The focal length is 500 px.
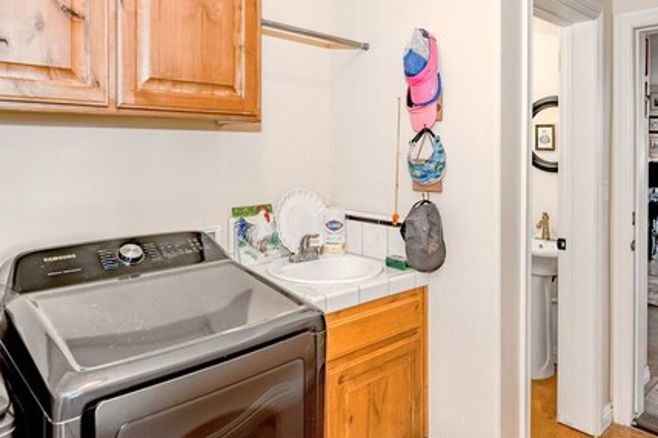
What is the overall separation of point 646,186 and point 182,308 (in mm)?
2466

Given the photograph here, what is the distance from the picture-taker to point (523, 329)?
192cm

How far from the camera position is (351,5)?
2.25 meters

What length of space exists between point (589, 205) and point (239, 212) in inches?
64.3

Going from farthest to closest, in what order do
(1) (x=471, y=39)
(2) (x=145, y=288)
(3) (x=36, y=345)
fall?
1. (1) (x=471, y=39)
2. (2) (x=145, y=288)
3. (3) (x=36, y=345)

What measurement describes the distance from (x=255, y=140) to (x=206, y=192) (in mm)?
318

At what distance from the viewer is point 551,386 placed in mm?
3007

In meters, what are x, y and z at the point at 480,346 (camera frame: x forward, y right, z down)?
(1.88, 0.56, 0.47)

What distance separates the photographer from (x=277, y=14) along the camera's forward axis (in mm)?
2163

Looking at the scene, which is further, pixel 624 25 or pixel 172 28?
pixel 624 25

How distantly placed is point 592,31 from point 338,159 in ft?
4.37

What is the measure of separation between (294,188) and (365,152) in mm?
358

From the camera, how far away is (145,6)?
1423 millimetres

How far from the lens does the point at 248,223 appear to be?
2.11 metres

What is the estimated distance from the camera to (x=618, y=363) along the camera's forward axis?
257 centimetres

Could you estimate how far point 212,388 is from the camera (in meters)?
1.12

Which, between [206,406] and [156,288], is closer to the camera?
[206,406]

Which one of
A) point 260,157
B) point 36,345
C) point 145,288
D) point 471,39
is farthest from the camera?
point 260,157

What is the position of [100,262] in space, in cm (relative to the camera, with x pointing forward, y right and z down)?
(151, -68, 13)

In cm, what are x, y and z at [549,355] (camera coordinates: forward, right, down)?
(317, 138, 85)

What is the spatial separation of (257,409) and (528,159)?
133 cm

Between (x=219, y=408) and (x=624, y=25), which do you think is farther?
(x=624, y=25)

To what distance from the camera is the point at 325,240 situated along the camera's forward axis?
228cm
